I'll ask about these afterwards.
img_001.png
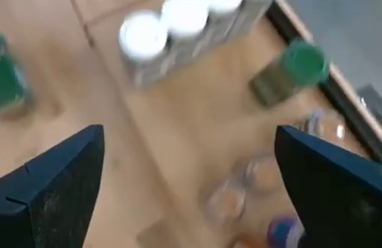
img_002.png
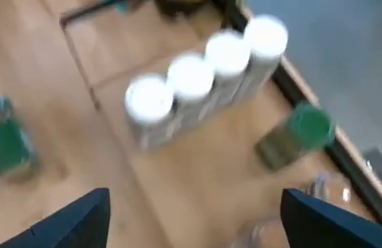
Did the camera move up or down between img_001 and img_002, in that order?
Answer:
up
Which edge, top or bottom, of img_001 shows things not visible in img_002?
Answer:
bottom
